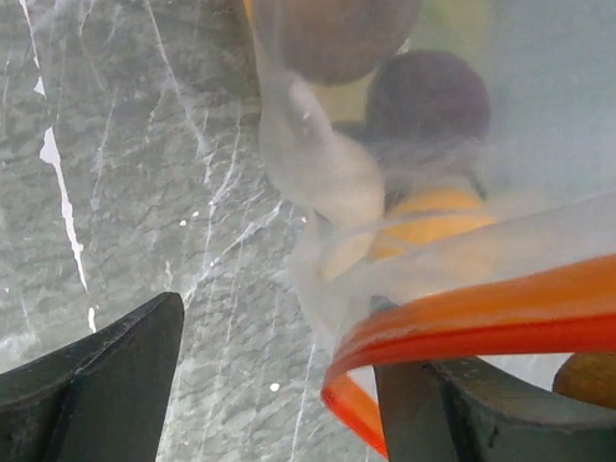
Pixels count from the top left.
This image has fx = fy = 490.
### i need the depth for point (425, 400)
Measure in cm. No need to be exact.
The camera is 9 cm from point (425, 400).

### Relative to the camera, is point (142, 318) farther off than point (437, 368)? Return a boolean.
True

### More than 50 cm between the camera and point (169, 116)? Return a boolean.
False

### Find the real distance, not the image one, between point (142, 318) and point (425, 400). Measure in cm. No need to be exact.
roughly 7 cm

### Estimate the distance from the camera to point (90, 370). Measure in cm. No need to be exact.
Depth: 9 cm.

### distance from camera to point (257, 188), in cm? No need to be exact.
Estimated at 35 cm.

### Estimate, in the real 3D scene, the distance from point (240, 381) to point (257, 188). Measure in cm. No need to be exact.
14 cm or so.

